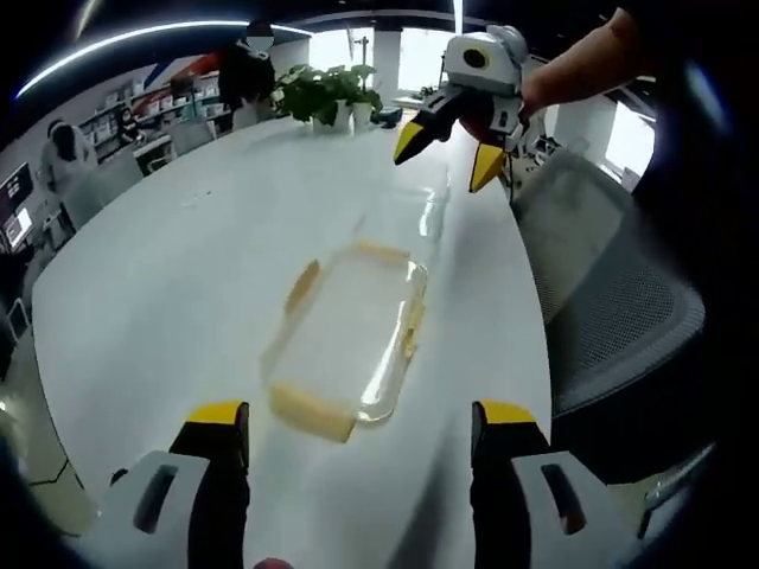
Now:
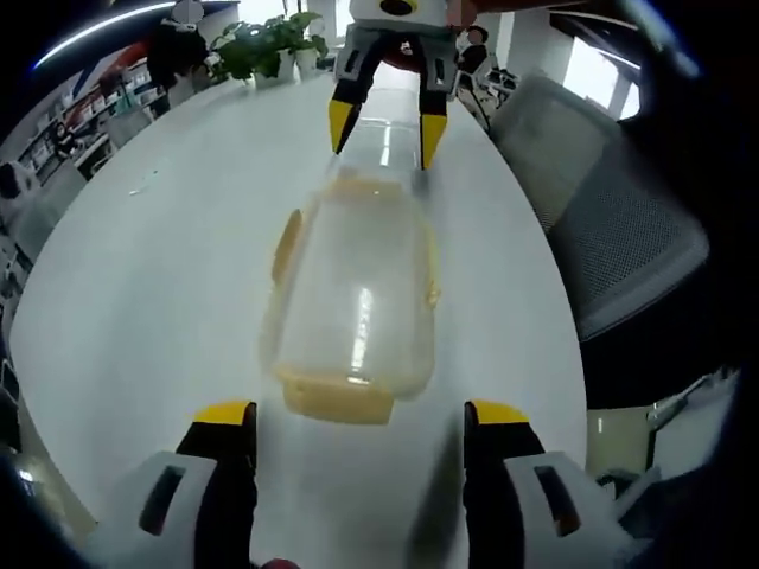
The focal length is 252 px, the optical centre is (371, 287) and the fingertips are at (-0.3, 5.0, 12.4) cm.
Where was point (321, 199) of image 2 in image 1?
[339, 255]
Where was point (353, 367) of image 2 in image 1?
[332, 393]
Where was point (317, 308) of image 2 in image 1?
[315, 341]
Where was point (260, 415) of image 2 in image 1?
[252, 417]
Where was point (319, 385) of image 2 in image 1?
[303, 403]
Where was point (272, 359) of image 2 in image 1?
[268, 376]
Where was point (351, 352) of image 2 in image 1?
[334, 381]
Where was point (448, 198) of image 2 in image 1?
[452, 268]
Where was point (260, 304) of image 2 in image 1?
[271, 328]
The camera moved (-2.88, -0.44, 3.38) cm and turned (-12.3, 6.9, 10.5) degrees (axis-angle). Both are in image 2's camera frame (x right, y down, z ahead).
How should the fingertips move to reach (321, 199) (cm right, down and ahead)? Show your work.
In image 1: (339, 255)
Lens distortion: too large to triangulate
Estimated depth: about 22.9 cm
Right of the camera: about -4.8 cm
Down from the camera: about -8.5 cm
Offset = (right, down, depth) - fingertips = (-4.8, -8.5, 22.9) - (-0.3, 5.0, 12.4) = (-4.5, -13.5, 10.5) cm
Between the fingers? no
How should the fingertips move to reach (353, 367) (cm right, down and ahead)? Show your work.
In image 1: (332, 393)
Lens distortion: small
With the camera's turn undone = (332, 393) rotated by (12.3, -6.9, -10.5) degrees = (318, 343)
Parallax in x = 318 - 353 = -35 px
Pixels from centre = 318 - 371 = -53 px
Depth = (focal length * move right - pixels from centre * move ahead) / parallax = (252 * (-2.88) - (-53) * 3.38) / (-35) = (-725.76 - (-179.14)) / (-35) = -546.62 / (-35) = 15.6 cm
Right of the camera: about -1.2 cm
Down from the camera: about 5.2 cm
Offset = (right, down, depth) - fingertips = (-1.2, 5.2, 15.6) - (-0.3, 5.0, 12.4) = (-0.9, 0.2, 3.2) cm
Between the fingers? no
